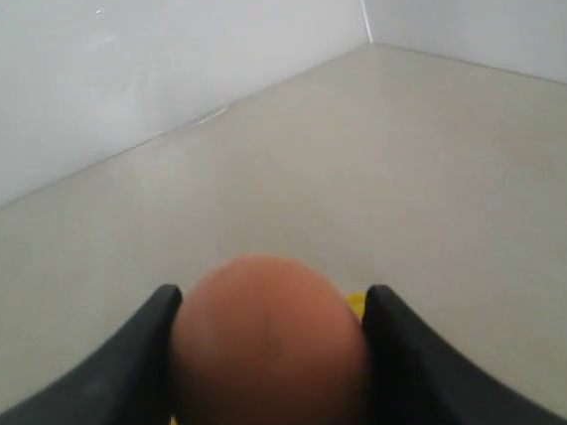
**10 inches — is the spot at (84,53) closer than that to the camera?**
No.

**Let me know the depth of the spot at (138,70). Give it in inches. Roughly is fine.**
24 inches.

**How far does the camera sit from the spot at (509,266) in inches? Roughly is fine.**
10 inches.

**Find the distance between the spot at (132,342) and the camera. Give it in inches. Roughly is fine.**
4 inches.

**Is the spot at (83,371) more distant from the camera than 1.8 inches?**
Yes.

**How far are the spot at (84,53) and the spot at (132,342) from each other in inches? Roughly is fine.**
23 inches.

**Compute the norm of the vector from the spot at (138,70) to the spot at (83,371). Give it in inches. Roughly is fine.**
23 inches.

